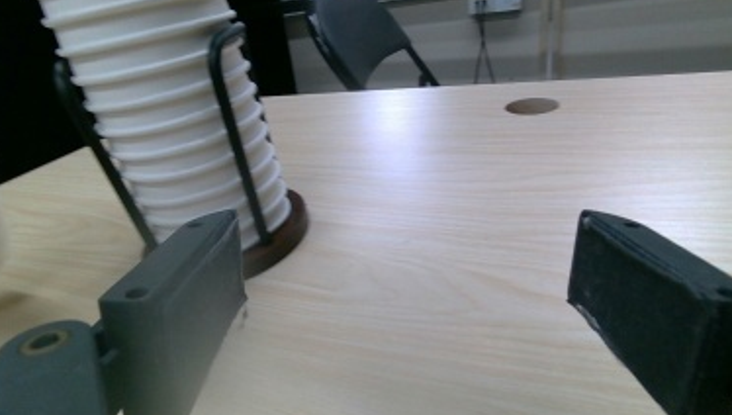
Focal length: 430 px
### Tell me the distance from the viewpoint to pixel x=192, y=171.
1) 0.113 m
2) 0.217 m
2

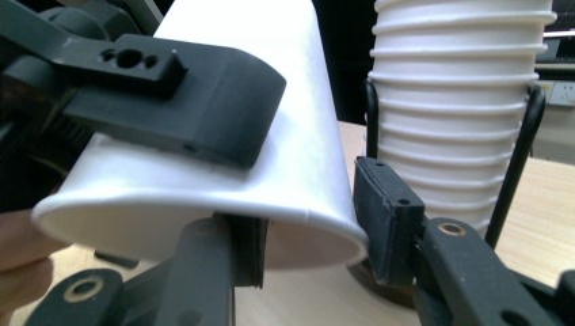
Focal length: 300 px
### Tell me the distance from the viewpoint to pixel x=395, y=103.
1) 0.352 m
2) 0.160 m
2

